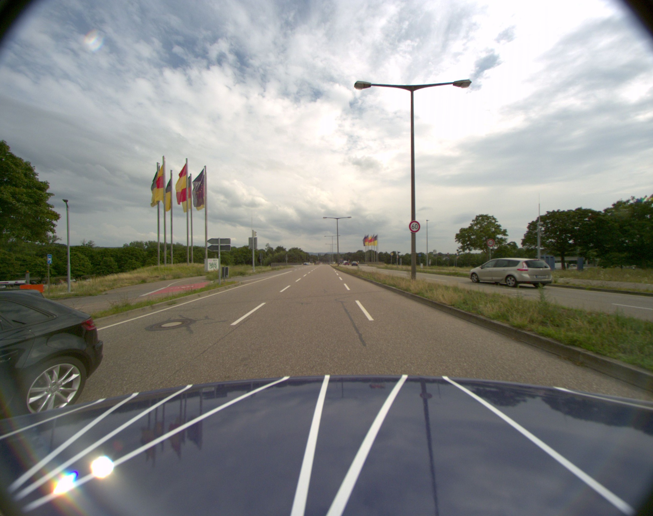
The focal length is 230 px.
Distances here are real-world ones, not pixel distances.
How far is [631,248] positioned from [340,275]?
52328 millimetres

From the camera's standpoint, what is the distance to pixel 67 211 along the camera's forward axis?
53.3 ft

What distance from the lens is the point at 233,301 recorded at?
9863mm

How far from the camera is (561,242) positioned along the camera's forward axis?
123 feet

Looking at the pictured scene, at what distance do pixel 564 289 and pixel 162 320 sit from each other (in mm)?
17256

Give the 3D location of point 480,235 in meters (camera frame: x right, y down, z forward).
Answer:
(27.19, -4.35, 40.75)

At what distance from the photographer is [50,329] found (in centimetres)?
246

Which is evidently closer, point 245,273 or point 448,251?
point 245,273

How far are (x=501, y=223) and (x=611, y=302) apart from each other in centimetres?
4280

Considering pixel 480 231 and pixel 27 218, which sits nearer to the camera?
pixel 27 218

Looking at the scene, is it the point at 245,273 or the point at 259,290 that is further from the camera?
the point at 245,273

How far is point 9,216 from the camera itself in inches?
641

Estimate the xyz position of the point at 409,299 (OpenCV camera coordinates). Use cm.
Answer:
(303, 143, 853)

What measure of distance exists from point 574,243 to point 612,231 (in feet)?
14.4

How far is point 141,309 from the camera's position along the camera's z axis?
7.99 meters

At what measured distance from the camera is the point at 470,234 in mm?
42807

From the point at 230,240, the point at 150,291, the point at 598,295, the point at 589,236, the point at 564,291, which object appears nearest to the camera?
the point at 598,295

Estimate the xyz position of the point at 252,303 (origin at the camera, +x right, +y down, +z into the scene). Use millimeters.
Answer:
(-3102, 1747, 9407)

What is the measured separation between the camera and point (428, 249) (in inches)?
1563

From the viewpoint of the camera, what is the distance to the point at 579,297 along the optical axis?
894 centimetres

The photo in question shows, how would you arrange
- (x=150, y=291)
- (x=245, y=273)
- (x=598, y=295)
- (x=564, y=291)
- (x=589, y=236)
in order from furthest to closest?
1. (x=589, y=236)
2. (x=245, y=273)
3. (x=150, y=291)
4. (x=564, y=291)
5. (x=598, y=295)

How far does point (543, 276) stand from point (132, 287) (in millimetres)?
28288

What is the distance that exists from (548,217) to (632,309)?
1717 inches
